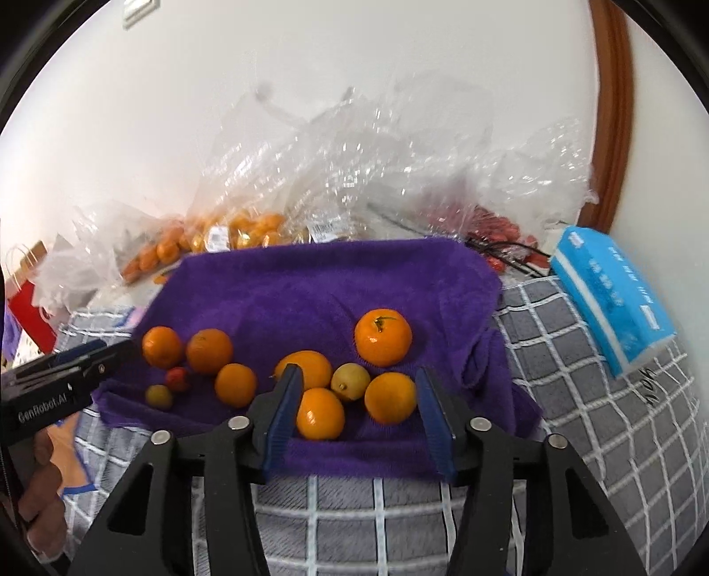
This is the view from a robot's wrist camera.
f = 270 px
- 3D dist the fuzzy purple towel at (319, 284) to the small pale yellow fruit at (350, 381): 13.2cm
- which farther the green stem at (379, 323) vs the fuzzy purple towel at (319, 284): The fuzzy purple towel
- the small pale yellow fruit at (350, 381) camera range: 17.4cm
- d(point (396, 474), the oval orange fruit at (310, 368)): 8.9cm
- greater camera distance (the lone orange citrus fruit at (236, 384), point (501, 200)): Point (501, 200)
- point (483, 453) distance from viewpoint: 6.2cm
